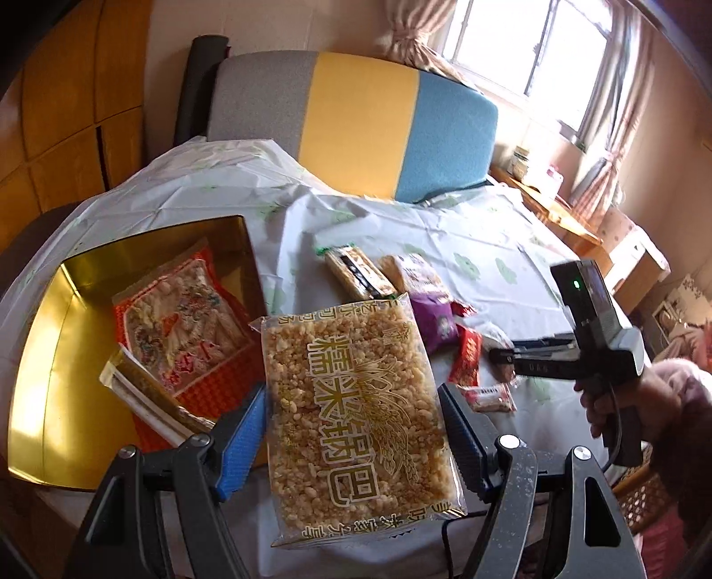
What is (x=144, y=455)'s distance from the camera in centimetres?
6.0

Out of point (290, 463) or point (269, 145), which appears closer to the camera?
point (290, 463)

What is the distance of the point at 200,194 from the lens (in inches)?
16.36

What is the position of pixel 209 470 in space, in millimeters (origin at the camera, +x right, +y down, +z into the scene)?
(-41, 45, 60)

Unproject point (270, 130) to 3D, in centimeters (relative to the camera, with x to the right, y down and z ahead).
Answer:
(-29.6, -64.3, 78.9)

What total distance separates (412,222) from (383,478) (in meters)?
0.45

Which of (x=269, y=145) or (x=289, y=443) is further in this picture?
(x=269, y=145)

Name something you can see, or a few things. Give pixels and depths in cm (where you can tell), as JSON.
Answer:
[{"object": "gold box", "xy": [58, 321]}, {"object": "big rice cracker pack", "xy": [356, 419], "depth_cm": 10.2}]

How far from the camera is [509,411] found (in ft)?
0.79

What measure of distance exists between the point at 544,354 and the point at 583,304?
0.199 feet

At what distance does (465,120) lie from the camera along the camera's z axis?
31.76 inches

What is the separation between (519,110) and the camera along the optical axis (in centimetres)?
95.7

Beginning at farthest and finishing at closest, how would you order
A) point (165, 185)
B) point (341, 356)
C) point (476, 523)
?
point (165, 185) → point (476, 523) → point (341, 356)

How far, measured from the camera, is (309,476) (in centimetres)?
8.7

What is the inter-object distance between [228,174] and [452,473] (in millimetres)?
594

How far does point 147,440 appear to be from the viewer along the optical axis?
6.00 inches

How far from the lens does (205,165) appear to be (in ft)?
1.75

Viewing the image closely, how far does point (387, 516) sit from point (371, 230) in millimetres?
389
